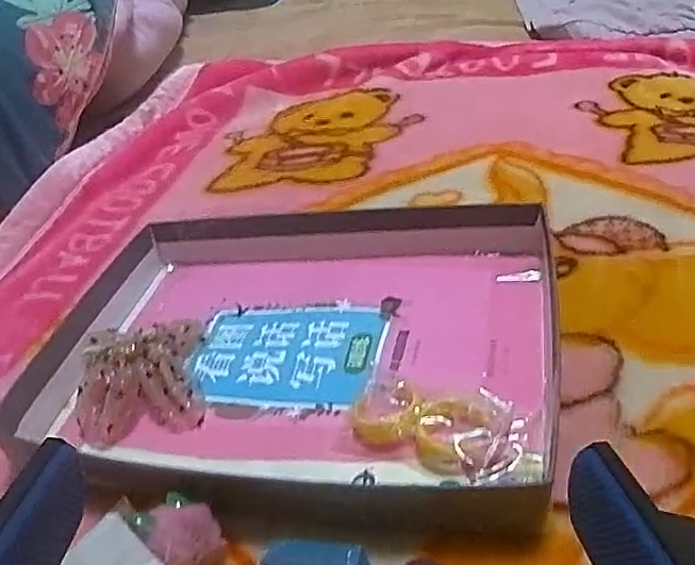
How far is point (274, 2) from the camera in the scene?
129.6 cm

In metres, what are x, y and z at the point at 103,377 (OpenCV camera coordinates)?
(-0.143, 0.056, 0.362)

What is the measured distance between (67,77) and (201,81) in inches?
7.67

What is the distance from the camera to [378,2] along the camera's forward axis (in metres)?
1.124

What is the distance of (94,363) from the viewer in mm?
375

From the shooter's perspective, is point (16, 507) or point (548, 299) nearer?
point (16, 507)

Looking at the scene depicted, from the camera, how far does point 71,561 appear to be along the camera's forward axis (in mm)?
250

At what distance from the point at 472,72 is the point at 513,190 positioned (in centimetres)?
27.2

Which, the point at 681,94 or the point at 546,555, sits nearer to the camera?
the point at 546,555

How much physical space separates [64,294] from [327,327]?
25.1cm

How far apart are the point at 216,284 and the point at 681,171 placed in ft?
1.259

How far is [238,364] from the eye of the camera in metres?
0.393

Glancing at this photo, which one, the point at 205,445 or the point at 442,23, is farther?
the point at 442,23

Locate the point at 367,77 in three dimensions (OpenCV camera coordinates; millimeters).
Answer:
(26, -250, 770)

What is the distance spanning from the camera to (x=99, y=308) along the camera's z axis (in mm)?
441

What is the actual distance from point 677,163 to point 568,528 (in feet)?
1.171

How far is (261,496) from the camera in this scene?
0.282m

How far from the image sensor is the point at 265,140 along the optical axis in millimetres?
673

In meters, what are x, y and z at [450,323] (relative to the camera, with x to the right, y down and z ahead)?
(0.063, 0.025, 0.393)

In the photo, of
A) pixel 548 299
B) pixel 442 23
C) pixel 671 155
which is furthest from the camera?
pixel 442 23

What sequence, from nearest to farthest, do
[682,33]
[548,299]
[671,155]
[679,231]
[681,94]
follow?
[548,299]
[679,231]
[671,155]
[681,94]
[682,33]

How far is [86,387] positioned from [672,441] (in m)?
0.324

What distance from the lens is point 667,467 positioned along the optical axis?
0.280 m
